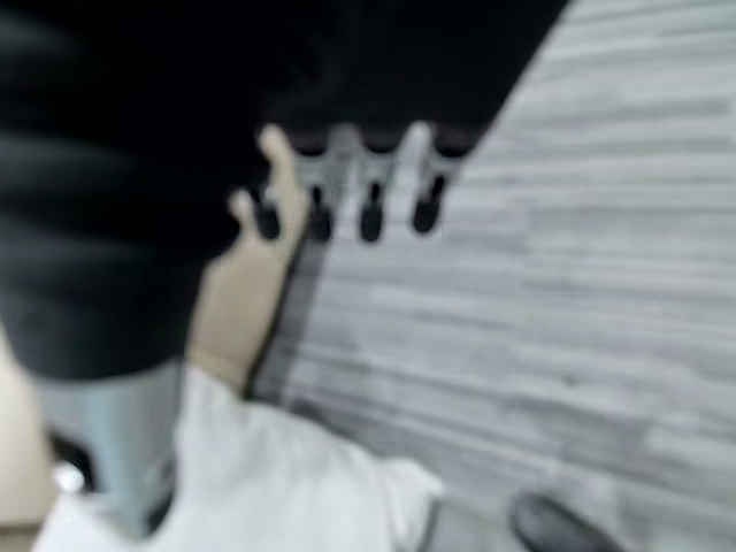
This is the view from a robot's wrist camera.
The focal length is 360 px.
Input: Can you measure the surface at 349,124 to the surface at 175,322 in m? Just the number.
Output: 0.059
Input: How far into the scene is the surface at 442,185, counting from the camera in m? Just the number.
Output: 0.129
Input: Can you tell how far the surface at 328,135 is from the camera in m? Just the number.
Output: 0.111
